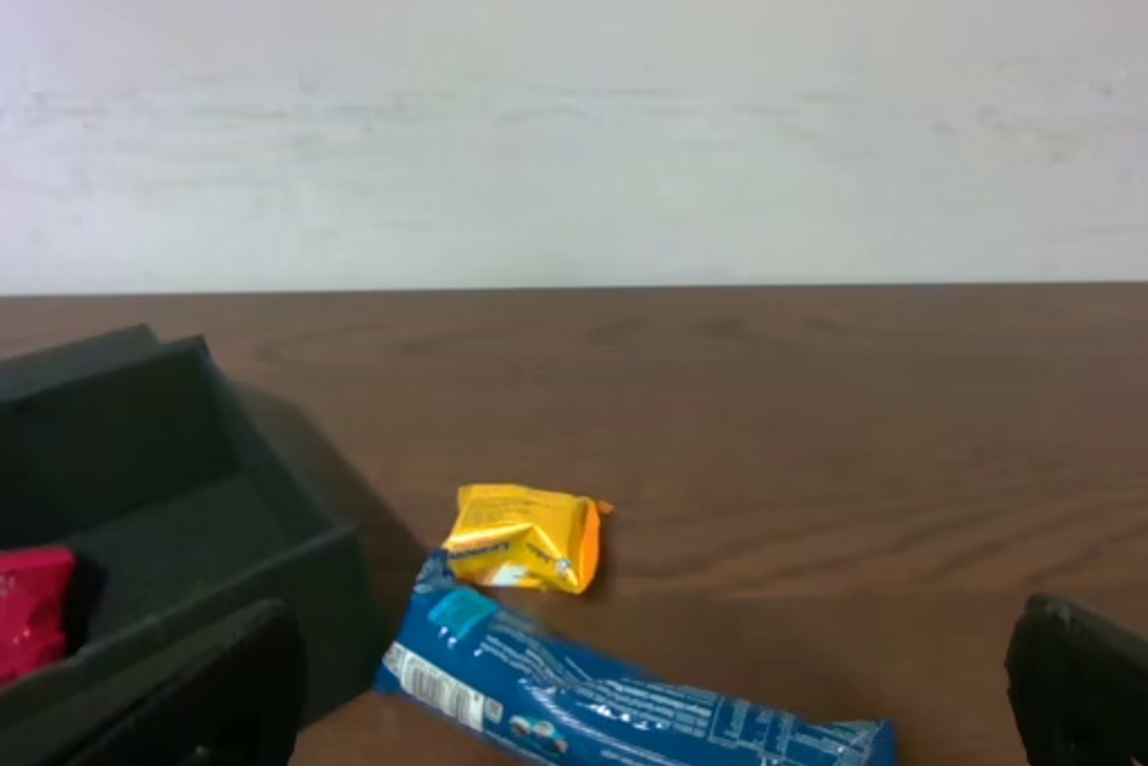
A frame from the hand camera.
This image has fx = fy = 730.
Based on the photo, the length of the yellow packet at (520, 544) is estimated at 6 centimetres.
A grasp on the yellow packet at (520, 544) requires a jaw opening of about 4 centimetres.
The blue packet at (625, 733) appears at a camera distance of 22 centimetres.
